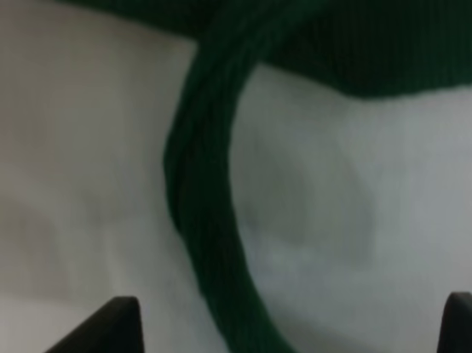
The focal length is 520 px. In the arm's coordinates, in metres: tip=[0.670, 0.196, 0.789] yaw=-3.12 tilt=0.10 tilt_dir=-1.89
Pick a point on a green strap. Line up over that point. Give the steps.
Green strap: pixel (362, 46)
Where the gripper would land: (280, 234)
Error right in the picture: about 0.024 m
Error up in the picture: about 0.064 m
Picture right, in the arm's axes = (cos(yaw), sin(yaw)) = (cos(-3.12), sin(-3.12)) = (-1.000, -0.022)
Picture up, in the arm's axes = (-sin(yaw), cos(yaw)) = (0.022, -1.000)
Move = error right * picture right + error up * picture up = 0.024 * (-1.000, -0.022) + 0.064 * (0.022, -1.000) = (-0.023, -0.065) m
Goal = tip + move = (0.670, 0.196) + (-0.023, -0.065) = (0.647, 0.131) m
Length of the move = sqrt((-0.023)^2 + (-0.065)^2) = 0.069 m
Lined up before the move (within 0.02 m)? 0.069 >= 0.02, so no
